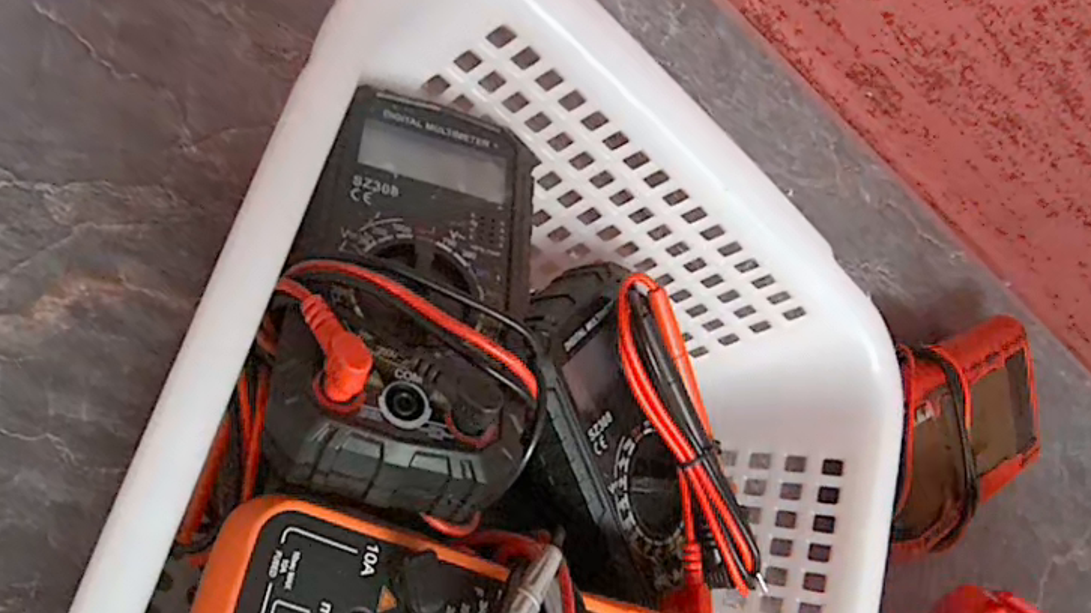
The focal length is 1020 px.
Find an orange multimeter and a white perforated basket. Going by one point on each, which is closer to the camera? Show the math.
Orange multimeter: pixel (971, 379), depth ≈ 55.4 cm
White perforated basket: pixel (460, 21), depth ≈ 28.7 cm
Comparison: 28.7 < 55.4
Closer to the camera: white perforated basket
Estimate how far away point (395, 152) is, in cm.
29.7
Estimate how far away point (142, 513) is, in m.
0.201
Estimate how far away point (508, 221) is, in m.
0.296
